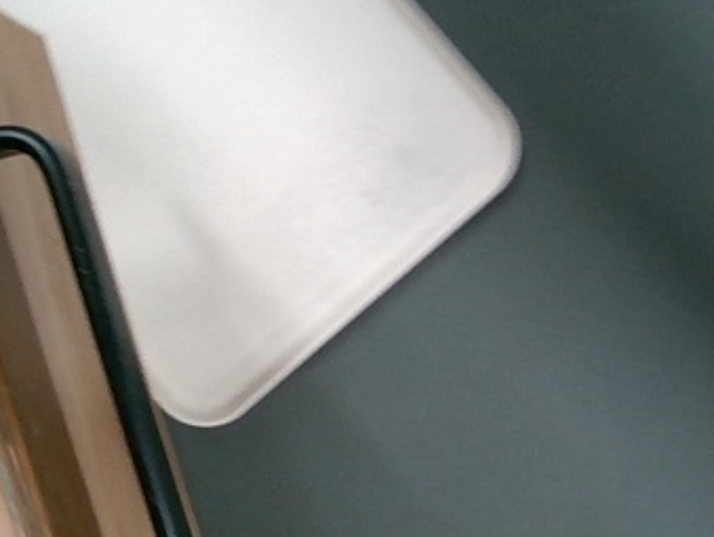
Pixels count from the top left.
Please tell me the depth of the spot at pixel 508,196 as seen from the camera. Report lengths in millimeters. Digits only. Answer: 477
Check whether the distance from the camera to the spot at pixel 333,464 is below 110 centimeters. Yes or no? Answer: yes
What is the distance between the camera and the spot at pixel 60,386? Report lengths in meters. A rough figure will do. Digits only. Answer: 0.24
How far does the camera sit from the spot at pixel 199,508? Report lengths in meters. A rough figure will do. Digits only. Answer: 0.51
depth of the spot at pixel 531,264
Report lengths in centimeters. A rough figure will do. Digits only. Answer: 48
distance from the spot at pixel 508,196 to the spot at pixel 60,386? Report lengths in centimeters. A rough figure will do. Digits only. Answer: 31
